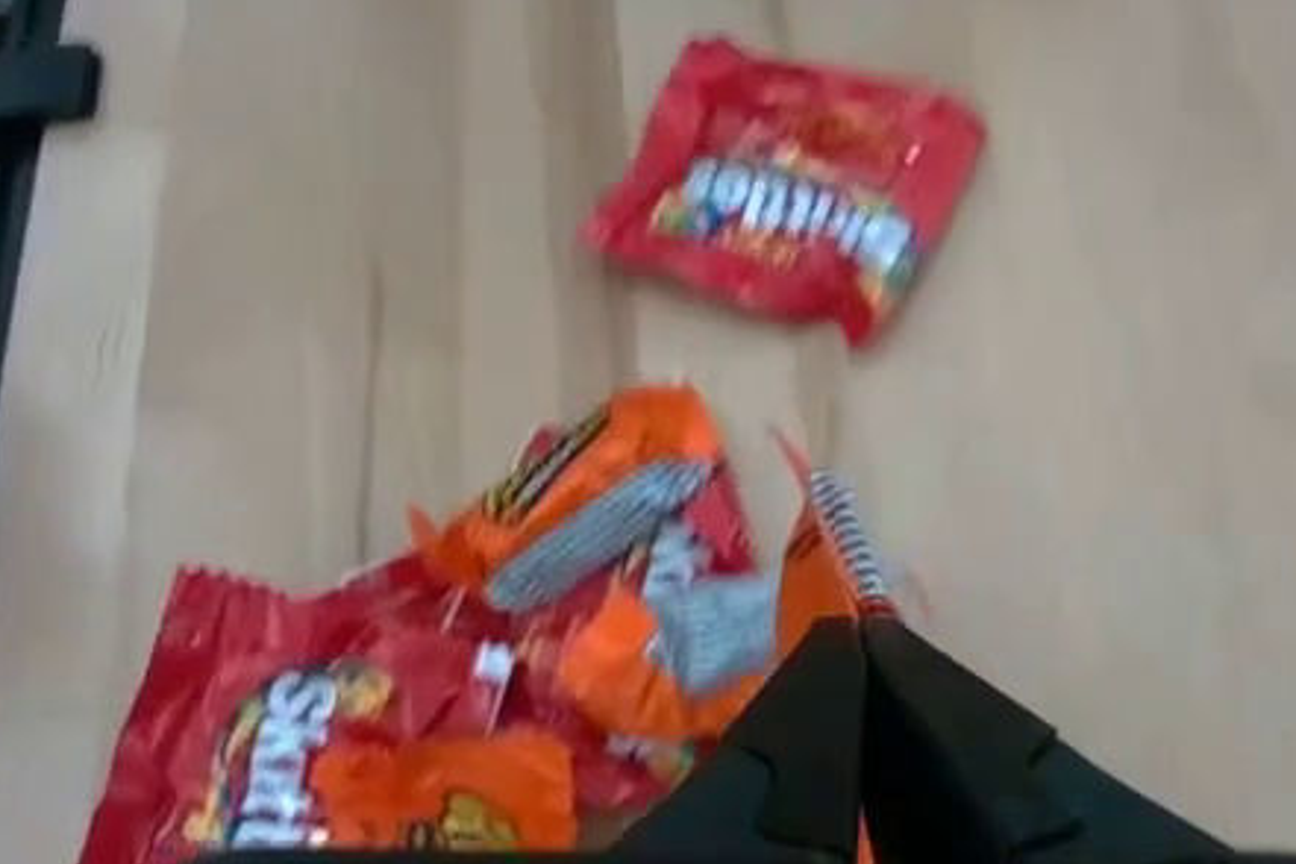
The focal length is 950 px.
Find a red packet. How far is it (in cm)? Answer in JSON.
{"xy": [780, 201], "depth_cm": 23.0}
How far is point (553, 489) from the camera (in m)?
0.21
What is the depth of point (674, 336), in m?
0.24
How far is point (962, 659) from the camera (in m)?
0.20
